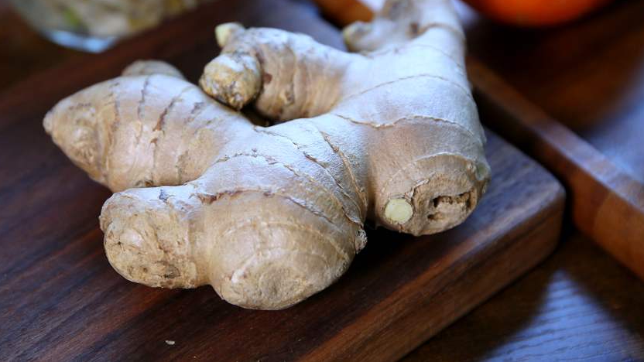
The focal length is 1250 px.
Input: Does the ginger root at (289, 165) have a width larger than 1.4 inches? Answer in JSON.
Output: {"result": true}
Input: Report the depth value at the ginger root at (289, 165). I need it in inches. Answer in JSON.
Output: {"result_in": 13.0}
